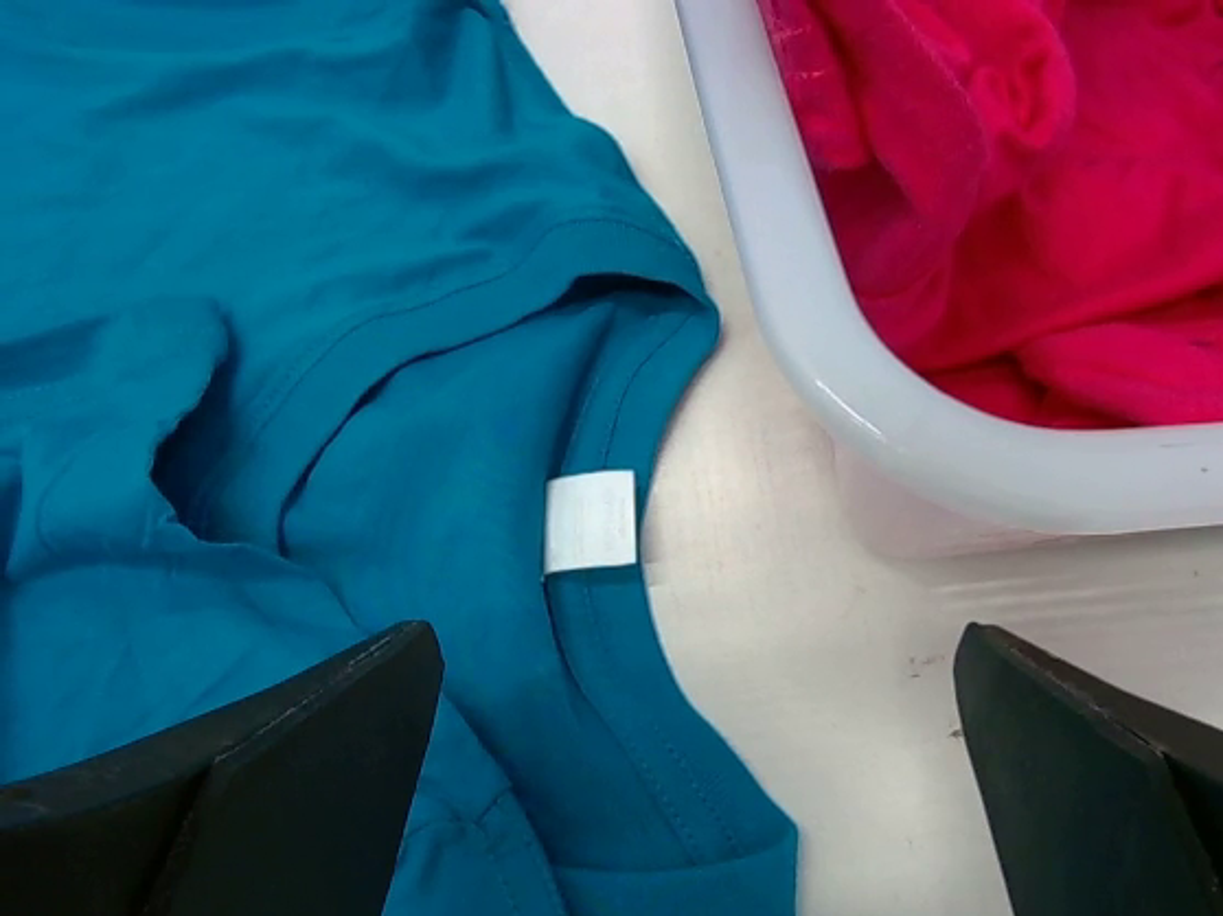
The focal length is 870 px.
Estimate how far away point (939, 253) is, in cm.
15.0
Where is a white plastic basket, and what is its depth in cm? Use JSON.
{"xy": [921, 417], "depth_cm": 10.4}
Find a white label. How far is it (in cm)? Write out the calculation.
Location: (592, 522)
Edge pixels: (545, 523), (637, 520)
Size in pixels = sqrt((637 - 545)**2 + (523 - 520)**2) = 92 px
Actual size ~ 2.1 cm
Distance from the camera = focal length * actual size / size in pixels = 870 * 2.1 / 92 = 19.9 cm
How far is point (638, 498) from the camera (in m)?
0.211
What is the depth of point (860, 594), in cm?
20.4
